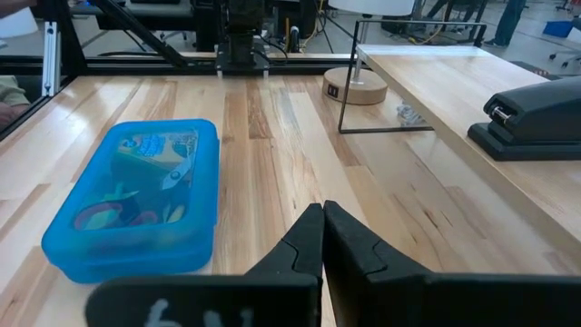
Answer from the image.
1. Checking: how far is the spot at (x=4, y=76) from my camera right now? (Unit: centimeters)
about 59.7 cm
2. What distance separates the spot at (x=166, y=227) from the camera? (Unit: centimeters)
about 25.0 cm
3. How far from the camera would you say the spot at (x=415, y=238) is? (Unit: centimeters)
about 33.2 cm
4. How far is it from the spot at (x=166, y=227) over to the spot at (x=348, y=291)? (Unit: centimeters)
about 21.8 cm
